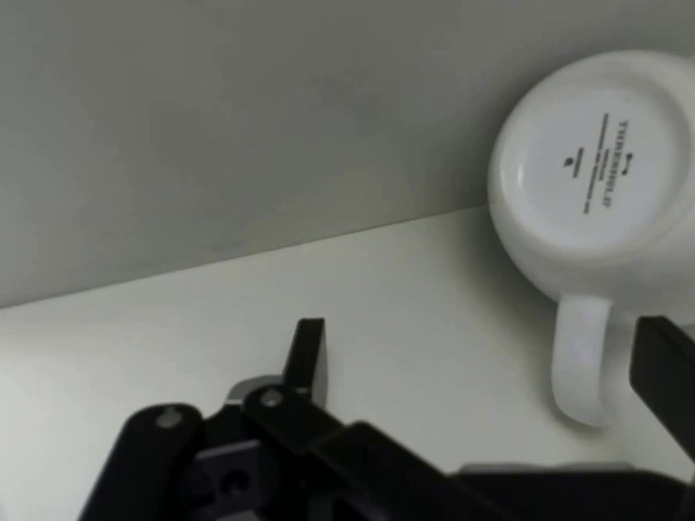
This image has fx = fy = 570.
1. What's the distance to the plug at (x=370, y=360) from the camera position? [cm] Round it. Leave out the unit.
not in frame
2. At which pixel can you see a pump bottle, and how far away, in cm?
not found
